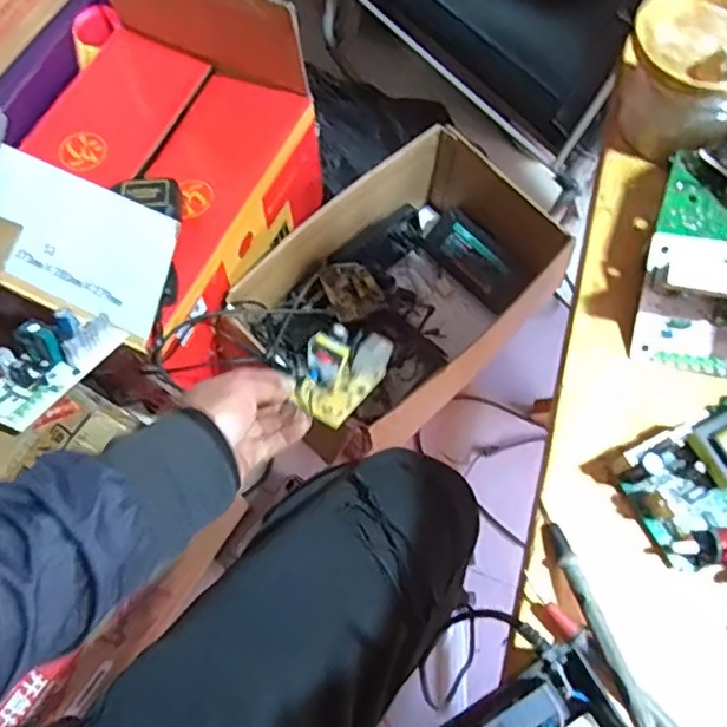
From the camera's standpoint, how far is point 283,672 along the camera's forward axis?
452 mm

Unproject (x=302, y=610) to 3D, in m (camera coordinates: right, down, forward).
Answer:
(-0.042, 0.171, 0.469)

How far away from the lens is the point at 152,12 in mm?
749

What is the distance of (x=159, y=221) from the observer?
0.692 m

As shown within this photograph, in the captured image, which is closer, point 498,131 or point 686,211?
point 686,211

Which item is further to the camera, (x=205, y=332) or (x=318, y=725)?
(x=205, y=332)

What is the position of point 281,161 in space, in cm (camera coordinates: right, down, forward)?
(-9.9, -24.5, 82.4)

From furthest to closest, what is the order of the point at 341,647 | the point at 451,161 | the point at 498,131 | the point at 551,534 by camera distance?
the point at 498,131, the point at 451,161, the point at 341,647, the point at 551,534

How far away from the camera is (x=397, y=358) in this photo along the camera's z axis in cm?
92.1

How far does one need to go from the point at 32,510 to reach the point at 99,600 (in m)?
0.066

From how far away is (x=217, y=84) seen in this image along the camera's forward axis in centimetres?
85.9

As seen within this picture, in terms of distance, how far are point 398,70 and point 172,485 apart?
3.167 feet

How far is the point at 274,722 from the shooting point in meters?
0.441

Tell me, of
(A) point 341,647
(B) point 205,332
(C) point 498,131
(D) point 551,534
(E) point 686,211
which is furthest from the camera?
(C) point 498,131

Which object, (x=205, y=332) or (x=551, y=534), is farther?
(x=205, y=332)

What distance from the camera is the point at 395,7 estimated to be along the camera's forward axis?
3.262 feet

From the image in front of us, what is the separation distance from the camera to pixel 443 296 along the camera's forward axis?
3.347 ft

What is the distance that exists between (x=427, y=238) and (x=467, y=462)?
1.099ft

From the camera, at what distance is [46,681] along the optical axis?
0.598 metres

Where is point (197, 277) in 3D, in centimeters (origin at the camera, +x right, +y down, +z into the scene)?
(-18.5, -9.5, 75.9)

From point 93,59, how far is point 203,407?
0.606 metres

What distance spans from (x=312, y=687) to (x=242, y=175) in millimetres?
573

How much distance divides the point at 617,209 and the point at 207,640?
1.337 feet
